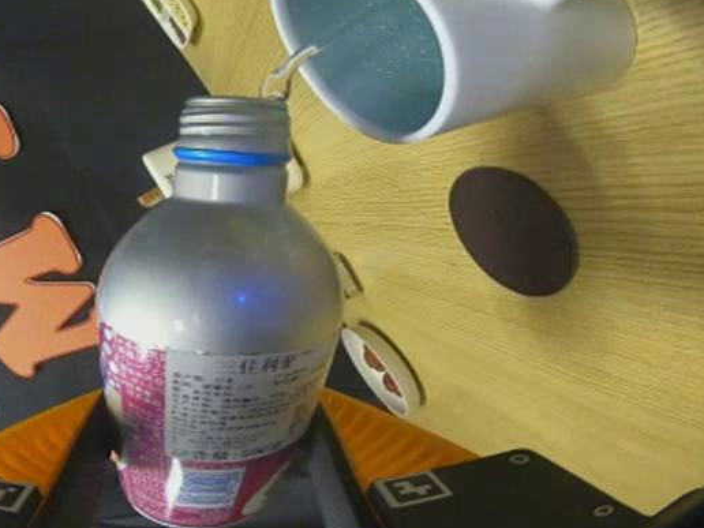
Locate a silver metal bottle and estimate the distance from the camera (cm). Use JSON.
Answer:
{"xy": [218, 276], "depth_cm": 9.4}

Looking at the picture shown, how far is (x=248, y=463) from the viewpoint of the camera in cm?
11.4

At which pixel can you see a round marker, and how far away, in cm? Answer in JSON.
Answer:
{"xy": [382, 369], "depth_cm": 63.7}

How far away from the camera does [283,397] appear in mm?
109

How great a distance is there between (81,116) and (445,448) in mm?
878

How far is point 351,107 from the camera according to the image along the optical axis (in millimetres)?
157

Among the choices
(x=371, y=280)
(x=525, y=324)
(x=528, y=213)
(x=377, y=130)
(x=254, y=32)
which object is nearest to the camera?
(x=377, y=130)

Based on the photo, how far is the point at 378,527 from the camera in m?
0.078

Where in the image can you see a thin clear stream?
(292, 67)

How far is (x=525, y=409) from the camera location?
1.231 feet

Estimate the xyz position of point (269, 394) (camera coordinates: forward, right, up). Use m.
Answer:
(0.105, -0.018, -0.037)

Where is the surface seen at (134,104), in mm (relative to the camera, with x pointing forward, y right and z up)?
(740, -403, 361)

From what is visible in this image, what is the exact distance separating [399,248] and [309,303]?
347 millimetres

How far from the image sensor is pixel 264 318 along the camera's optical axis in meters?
0.097

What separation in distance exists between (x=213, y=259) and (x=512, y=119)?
0.200 meters

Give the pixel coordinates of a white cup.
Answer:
(446,33)

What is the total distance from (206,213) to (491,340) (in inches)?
13.28

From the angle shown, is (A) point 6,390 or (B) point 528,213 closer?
(B) point 528,213

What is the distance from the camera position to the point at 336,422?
12.8 cm

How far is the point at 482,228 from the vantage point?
30.9 cm

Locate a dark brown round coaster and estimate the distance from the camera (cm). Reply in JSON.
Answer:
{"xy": [513, 231], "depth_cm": 28.2}

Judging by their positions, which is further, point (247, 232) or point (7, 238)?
point (7, 238)

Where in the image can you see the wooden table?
(699, 303)
